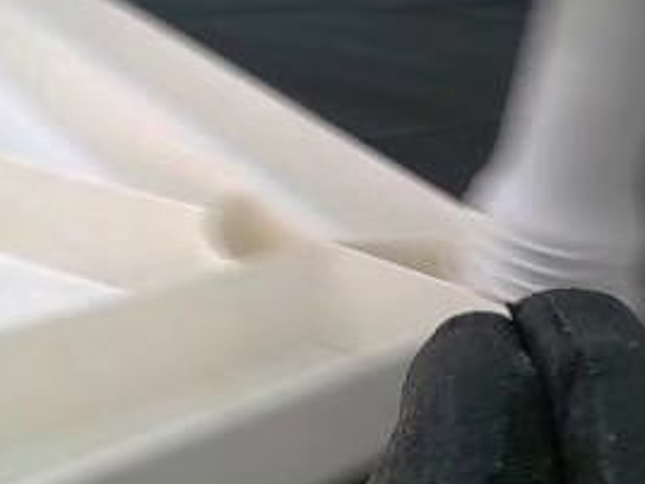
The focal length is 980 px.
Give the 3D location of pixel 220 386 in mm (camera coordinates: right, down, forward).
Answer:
(-25, 37, 257)

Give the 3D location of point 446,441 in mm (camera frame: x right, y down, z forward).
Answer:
(9, 14, 70)

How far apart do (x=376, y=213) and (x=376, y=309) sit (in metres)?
0.046

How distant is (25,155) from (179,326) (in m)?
0.144

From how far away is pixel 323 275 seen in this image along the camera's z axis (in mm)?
278

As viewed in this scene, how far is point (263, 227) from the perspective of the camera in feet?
0.993

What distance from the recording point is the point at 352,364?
24.2cm

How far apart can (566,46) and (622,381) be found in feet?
0.527

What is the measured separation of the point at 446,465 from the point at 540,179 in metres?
0.179

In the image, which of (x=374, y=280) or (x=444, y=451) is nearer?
(x=444, y=451)

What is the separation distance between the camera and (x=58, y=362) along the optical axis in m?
0.245

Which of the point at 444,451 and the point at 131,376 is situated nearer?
the point at 444,451

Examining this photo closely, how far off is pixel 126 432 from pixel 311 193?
11.4cm

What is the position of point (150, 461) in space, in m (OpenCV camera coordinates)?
(-0.035, 0.046, 0.215)

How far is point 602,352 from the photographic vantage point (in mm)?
78

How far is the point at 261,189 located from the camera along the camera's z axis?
1.087ft

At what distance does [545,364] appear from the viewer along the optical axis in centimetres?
7.9

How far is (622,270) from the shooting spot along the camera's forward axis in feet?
0.795

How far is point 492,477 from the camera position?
66 mm
